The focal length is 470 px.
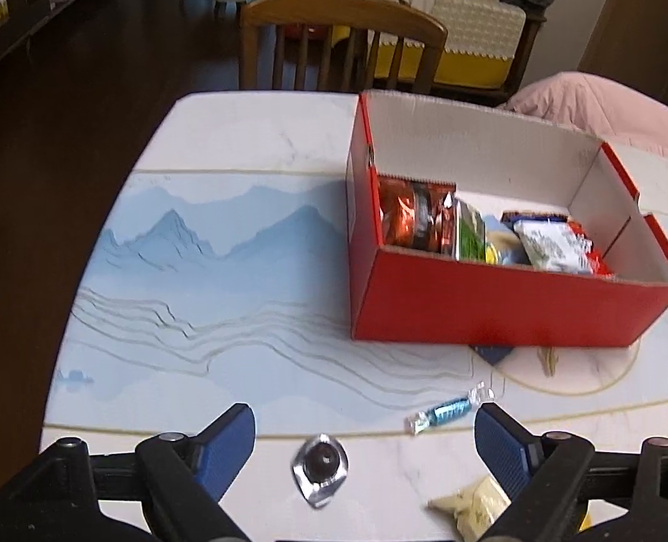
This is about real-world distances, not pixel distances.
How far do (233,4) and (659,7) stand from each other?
2677 millimetres

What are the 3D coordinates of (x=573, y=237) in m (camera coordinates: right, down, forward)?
(0.224, -0.034, 0.398)

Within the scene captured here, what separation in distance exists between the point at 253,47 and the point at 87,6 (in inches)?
123.02

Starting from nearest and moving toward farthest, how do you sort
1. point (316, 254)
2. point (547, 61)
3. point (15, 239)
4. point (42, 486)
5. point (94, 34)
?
point (42, 486), point (316, 254), point (15, 239), point (547, 61), point (94, 34)

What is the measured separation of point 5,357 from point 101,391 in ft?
3.469

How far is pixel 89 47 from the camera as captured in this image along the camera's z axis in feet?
7.686

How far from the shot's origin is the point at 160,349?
34.2cm

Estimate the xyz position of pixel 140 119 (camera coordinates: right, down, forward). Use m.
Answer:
(-0.841, -0.663, 1.834)

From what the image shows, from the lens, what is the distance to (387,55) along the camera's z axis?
1.912 m

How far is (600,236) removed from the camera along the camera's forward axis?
0.450m

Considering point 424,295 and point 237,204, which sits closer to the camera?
point 424,295

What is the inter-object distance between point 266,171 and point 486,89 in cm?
188.5

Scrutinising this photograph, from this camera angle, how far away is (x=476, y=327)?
35.2 centimetres

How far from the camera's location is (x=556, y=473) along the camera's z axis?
7.7 cm

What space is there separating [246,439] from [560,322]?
0.996 ft

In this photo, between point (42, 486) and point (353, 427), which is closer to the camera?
point (42, 486)

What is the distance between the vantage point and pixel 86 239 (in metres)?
1.360

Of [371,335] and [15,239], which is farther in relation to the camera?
[15,239]

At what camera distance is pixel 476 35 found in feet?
5.959

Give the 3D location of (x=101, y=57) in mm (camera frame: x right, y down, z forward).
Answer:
(-1351, -1244, 2254)

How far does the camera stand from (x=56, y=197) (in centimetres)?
146.9

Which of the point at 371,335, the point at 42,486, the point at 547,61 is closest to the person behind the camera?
the point at 42,486

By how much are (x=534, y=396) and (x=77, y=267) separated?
1.343 metres
